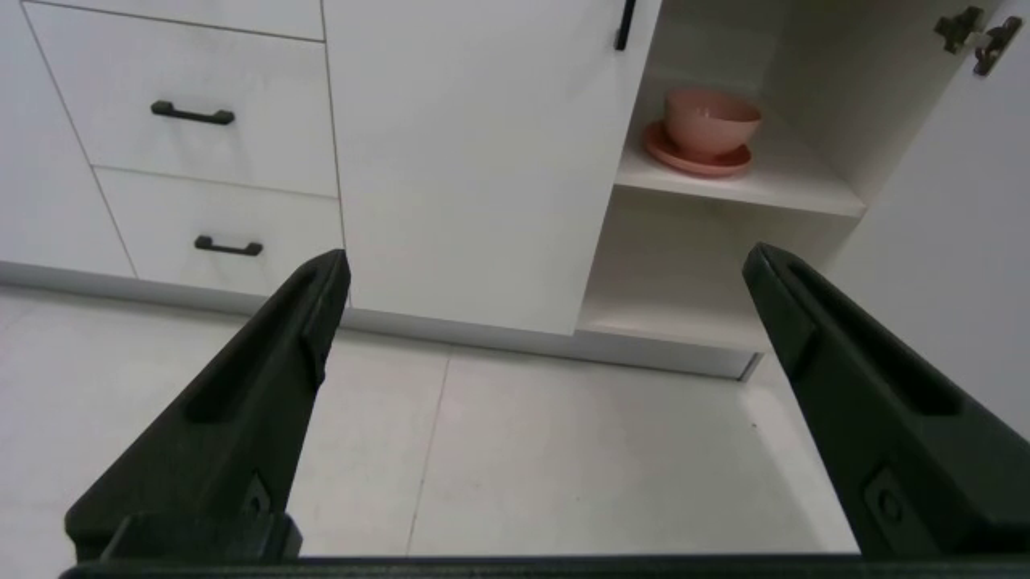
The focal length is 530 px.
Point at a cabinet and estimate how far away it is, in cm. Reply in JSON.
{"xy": [483, 145], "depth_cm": 70.0}
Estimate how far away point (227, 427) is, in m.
0.077
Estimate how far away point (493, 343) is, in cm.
99.1
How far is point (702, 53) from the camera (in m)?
1.069
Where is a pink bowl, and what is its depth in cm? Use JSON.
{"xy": [712, 121], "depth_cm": 74.3}
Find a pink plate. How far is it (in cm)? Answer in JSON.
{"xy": [694, 163], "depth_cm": 76.6}
